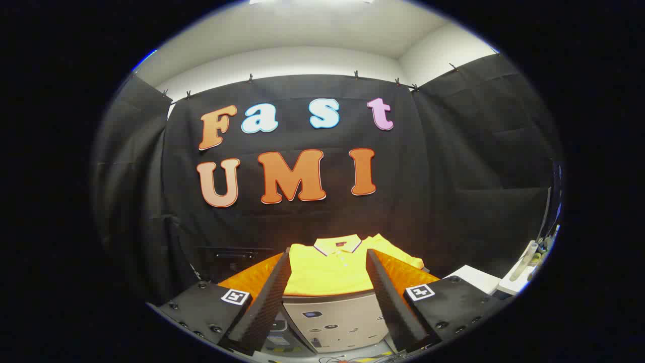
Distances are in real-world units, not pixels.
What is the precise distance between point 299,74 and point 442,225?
1664mm

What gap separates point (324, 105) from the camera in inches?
37.13

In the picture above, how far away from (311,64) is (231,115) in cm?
78.4

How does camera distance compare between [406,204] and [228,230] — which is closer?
[228,230]

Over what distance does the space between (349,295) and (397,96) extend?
1.437 m

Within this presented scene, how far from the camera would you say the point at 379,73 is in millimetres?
1060

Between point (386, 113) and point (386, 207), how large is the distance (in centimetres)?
76.5

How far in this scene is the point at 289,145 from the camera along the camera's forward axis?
910mm

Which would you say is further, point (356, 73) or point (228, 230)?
point (356, 73)

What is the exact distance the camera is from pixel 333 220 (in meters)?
0.956

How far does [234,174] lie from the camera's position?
853 mm

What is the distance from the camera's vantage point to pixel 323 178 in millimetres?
941

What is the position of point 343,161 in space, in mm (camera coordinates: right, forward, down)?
(97, 961, -151)

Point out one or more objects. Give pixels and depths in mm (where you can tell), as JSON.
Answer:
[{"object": "yellow polo shirt", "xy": [327, 269], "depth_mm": 404}, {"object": "plain white ceiling", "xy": [322, 30]}, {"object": "orange-covered counter", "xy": [252, 277]}]

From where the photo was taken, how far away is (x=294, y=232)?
0.918 meters

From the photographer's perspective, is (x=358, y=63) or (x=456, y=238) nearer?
(x=456, y=238)

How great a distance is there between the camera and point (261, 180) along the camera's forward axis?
884 mm

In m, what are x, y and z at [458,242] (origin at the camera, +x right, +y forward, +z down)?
(0.919, 0.772, 0.471)
